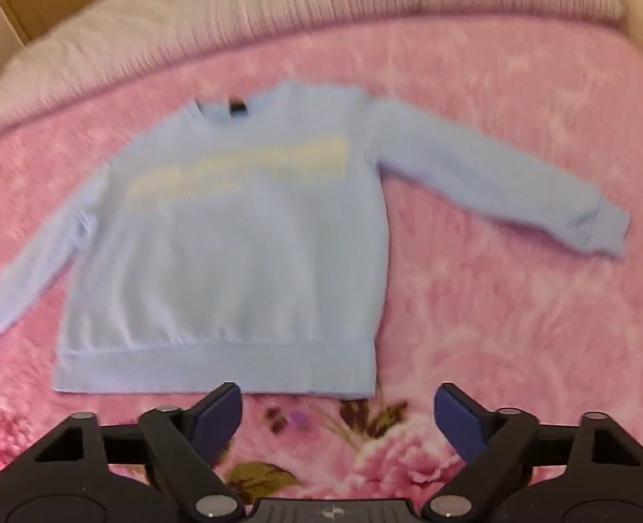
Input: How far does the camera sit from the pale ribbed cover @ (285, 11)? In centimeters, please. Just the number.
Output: 74.4
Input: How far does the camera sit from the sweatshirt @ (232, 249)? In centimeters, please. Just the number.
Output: 47.8
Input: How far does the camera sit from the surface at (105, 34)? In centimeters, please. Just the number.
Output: 82.2
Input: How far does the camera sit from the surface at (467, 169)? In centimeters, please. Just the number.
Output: 46.4
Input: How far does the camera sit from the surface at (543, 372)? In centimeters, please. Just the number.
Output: 33.1
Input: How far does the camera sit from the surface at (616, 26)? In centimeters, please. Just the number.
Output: 64.8
